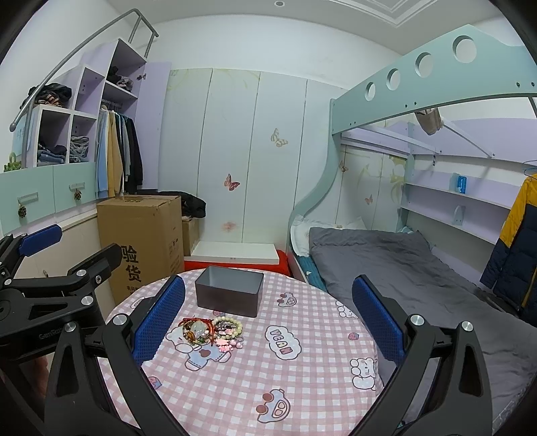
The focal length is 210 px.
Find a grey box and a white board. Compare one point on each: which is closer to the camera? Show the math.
Grey box: pixel (224, 289), depth: about 40.7 cm
White board: pixel (277, 135), depth: about 152.7 cm
Depths: 40.7 < 152.7
Closer: grey box
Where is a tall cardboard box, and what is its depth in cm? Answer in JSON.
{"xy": [144, 224], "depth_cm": 88.7}
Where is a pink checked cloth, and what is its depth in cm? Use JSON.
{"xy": [302, 374], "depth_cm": 26.9}
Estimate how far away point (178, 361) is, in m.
0.266
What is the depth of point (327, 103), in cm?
149.2
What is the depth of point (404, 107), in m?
0.656
